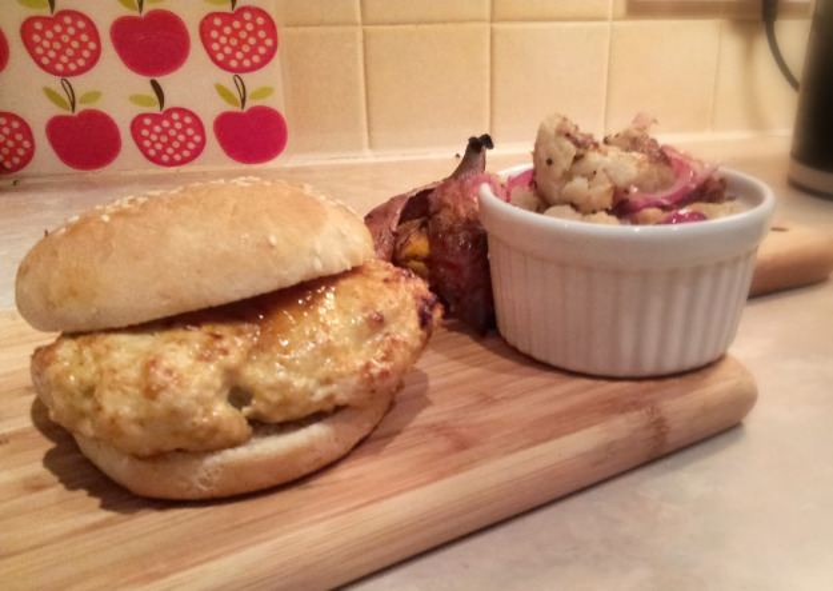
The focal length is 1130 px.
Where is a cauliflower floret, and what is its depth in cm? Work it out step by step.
Pixel: (595, 164)
Endpoints: (533, 163), (672, 168)
Size in pixels = √((672 − 533)² + (168 − 163)²) = 139 px
Real size ≈ 4.5 cm
Depth = focal length × real size ÷ size in pixels = 1130 × 4.5 ÷ 139 = 36.6 cm
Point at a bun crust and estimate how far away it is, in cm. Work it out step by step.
Pixel: (184, 252)
Endpoints: (16, 287), (360, 218)
Size in pixels = √((360 − 16)² + (287 − 218)²) = 351 px
Real size ≈ 9.9 cm
Depth = focal length × real size ÷ size in pixels = 1130 × 9.9 ÷ 351 = 31.9 cm
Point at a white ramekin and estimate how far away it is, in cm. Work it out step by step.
Pixel: (624, 284)
Endpoints: (496, 292), (749, 276)
Size in pixels = √((749 − 496)² + (292 − 276)²) = 254 px
Real size ≈ 8.2 cm
Depth = focal length × real size ÷ size in pixels = 1130 × 8.2 ÷ 254 = 36.5 cm
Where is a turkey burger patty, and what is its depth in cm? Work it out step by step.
Pixel: (220, 335)
Endpoints: (36, 351), (436, 323)
Size in pixels = √((436 − 36)² + (351 − 323)²) = 401 px
Real size ≈ 11.3 cm
Depth = focal length × real size ÷ size in pixels = 1130 × 11.3 ÷ 401 = 31.8 cm
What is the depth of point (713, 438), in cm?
35.3
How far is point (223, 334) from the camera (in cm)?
31.9
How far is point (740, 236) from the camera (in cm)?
35.4
